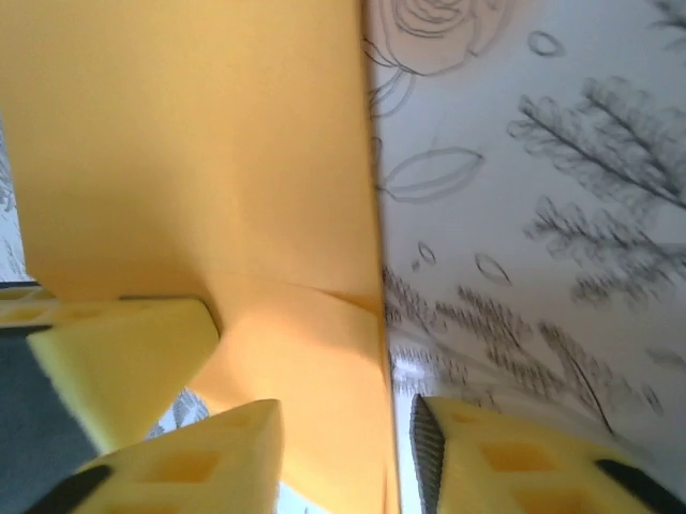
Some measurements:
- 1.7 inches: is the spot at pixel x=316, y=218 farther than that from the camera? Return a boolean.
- true
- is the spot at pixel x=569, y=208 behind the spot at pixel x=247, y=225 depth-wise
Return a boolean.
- false
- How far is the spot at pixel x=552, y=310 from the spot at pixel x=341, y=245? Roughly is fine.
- Somewhere around 2 inches.
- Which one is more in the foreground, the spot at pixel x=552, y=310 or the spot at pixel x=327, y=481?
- the spot at pixel x=552, y=310
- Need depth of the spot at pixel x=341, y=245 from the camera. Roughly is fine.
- The spot at pixel x=341, y=245 sits about 4 inches away.
